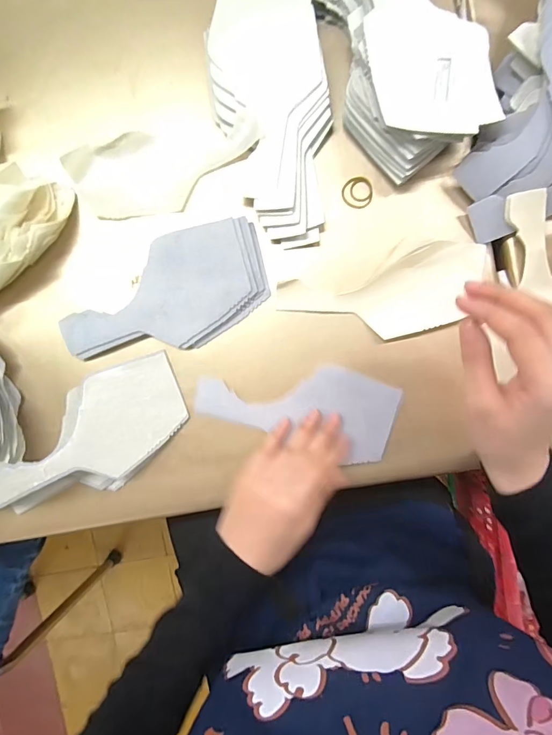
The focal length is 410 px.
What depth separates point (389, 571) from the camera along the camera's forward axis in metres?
0.38

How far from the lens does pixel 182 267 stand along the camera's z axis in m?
0.37

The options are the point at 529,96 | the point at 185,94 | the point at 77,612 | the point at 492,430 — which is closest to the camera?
the point at 492,430

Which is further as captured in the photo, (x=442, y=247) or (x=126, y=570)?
(x=126, y=570)

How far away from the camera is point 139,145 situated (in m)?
0.37

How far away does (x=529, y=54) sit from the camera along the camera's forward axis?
0.31 metres

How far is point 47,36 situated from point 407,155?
336 millimetres

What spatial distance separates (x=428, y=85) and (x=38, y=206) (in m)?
0.34

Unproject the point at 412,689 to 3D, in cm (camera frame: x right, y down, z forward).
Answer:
(7.8, 18.5, 23.7)

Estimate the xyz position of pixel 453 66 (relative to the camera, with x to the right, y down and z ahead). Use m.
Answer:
(0.135, -0.229, 0.314)

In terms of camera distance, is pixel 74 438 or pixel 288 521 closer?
pixel 288 521

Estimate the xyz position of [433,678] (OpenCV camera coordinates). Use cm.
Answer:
(9.1, 18.0, 23.8)

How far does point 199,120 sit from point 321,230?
144 mm

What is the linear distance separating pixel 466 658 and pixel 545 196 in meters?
0.34

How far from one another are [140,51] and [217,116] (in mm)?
96

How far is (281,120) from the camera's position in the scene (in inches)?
13.73

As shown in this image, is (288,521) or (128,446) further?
(128,446)

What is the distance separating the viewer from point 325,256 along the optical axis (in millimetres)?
372

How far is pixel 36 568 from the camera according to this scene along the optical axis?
1.10 m

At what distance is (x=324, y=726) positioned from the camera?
0.23 m

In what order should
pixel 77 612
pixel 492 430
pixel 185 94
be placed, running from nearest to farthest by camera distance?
pixel 492 430
pixel 185 94
pixel 77 612

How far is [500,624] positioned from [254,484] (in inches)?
7.64

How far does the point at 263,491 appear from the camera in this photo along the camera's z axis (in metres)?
0.33
